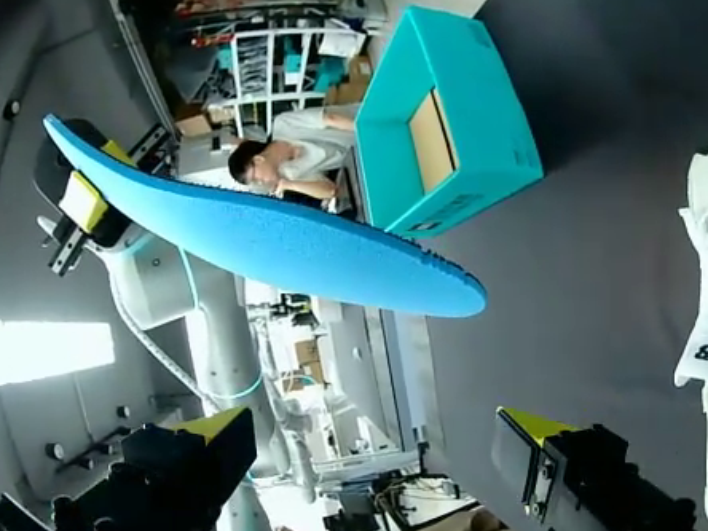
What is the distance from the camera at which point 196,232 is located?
12.2 centimetres

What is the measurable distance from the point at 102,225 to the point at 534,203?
493 millimetres

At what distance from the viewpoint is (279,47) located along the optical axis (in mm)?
3023

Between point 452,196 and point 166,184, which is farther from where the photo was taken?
point 452,196

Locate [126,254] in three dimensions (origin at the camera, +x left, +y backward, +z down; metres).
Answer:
(0.257, -0.317, -0.017)

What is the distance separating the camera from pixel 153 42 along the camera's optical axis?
273.2 cm

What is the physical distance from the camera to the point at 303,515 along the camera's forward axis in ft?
13.43

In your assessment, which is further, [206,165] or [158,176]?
[206,165]

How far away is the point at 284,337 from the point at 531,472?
4.43 m

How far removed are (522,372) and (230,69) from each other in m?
3.68

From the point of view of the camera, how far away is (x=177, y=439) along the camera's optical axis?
73 mm

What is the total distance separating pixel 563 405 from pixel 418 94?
0.65 metres

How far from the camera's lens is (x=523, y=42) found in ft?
1.17

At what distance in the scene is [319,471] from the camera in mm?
1789

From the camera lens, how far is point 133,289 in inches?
13.11

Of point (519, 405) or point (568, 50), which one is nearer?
point (568, 50)

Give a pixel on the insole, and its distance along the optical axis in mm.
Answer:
[273,239], 118 mm

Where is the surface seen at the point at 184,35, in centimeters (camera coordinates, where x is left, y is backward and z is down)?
(165.6, -235.5, -222.7)
